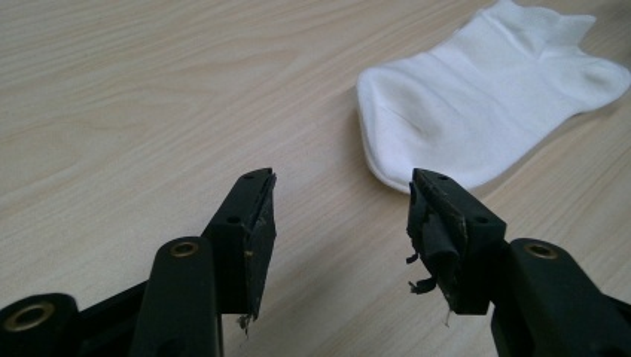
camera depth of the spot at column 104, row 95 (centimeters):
16.0
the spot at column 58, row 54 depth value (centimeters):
17.0
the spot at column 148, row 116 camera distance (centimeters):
15.7
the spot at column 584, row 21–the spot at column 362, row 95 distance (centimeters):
17.0
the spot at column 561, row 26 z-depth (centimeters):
20.7
